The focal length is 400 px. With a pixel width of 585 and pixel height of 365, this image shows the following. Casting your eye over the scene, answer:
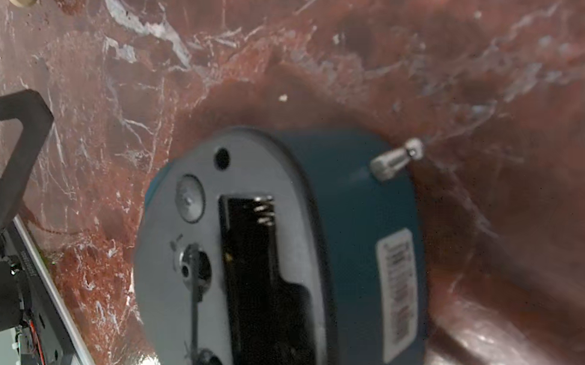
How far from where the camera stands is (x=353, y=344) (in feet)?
0.32

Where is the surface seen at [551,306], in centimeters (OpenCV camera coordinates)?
(6.0, 2.9, 11.5)

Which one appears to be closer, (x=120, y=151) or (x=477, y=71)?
(x=477, y=71)

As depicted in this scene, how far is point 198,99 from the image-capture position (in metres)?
0.18

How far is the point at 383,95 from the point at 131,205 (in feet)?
0.51

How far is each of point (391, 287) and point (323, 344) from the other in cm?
2.7

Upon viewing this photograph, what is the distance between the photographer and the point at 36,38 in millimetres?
286

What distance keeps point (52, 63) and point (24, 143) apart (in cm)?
13.4

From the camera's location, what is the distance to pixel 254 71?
16.3 cm

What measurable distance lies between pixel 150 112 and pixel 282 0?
9.1cm

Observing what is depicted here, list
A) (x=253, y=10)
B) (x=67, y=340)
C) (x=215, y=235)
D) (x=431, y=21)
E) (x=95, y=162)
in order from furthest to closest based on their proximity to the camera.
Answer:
1. (x=67, y=340)
2. (x=95, y=162)
3. (x=253, y=10)
4. (x=431, y=21)
5. (x=215, y=235)

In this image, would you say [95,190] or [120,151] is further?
[95,190]

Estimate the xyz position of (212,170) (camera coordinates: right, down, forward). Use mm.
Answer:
(-21, -3, 104)

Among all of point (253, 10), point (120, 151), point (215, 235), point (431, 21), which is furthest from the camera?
point (120, 151)

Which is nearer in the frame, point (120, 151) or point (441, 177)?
point (441, 177)

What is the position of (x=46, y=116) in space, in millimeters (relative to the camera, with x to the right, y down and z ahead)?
(-110, -29, 164)

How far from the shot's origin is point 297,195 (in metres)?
0.09

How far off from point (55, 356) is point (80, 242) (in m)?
0.11

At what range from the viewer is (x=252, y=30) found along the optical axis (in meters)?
0.16

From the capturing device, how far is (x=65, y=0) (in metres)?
0.25

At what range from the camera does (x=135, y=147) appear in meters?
0.22

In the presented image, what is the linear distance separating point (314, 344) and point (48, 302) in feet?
1.05

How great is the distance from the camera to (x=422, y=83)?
0.13 meters
